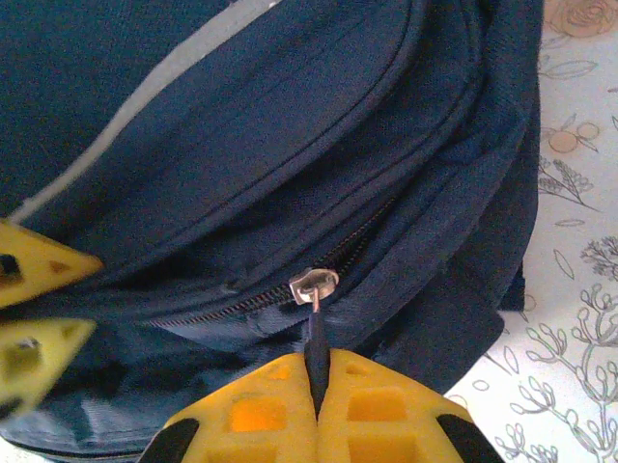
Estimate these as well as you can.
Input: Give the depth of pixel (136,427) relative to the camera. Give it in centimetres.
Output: Around 12.5 centimetres.
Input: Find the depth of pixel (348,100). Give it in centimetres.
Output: It's roughly 10.6 centimetres from the lens.
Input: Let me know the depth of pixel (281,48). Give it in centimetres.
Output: Around 11.5 centimetres.
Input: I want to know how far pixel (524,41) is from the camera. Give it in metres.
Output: About 0.115 metres from the camera.
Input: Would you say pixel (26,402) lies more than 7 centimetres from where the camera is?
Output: Yes
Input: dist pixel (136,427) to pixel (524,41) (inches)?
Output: Straight line: 7.0 inches.
